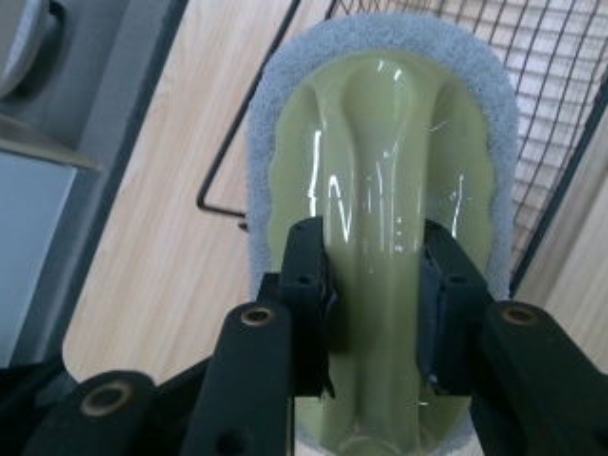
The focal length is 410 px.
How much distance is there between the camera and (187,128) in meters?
0.39

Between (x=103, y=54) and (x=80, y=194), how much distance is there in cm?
49.6

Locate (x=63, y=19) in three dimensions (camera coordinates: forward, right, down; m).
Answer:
(1.581, -0.900, -0.782)

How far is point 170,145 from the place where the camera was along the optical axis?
396mm

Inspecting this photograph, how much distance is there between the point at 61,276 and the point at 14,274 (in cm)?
13.5

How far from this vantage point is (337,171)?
0.09 m

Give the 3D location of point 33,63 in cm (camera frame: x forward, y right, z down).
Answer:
(164.6, -105.1, -64.0)

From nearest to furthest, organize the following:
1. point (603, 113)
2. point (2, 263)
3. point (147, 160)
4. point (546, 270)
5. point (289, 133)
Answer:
1. point (289, 133)
2. point (603, 113)
3. point (546, 270)
4. point (147, 160)
5. point (2, 263)

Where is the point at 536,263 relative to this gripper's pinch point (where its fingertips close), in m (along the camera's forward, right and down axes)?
(0.123, 0.122, 0.013)

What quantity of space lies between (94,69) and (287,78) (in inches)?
63.30

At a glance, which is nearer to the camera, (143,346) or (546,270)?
(546,270)

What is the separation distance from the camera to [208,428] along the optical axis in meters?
0.05

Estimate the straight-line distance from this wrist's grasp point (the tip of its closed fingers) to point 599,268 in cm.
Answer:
18.5

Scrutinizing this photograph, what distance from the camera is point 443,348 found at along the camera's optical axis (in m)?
0.08

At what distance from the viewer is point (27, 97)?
1.66m

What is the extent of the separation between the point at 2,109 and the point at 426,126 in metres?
2.13

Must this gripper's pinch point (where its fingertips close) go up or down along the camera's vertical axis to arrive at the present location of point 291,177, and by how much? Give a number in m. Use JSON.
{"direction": "up", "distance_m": 0.021}

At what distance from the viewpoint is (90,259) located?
56.39 inches

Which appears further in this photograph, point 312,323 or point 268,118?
point 268,118

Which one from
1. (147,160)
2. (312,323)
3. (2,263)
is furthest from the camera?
(2,263)

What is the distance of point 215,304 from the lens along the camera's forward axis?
0.35 meters

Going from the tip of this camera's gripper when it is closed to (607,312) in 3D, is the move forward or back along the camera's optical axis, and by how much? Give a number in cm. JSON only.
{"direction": "forward", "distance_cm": 10.5}

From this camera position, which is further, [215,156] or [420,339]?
[215,156]

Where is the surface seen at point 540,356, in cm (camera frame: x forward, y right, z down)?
(6.0, 3.5, 1.9)

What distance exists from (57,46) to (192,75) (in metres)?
1.55

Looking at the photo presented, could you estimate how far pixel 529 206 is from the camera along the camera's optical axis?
24.0 cm
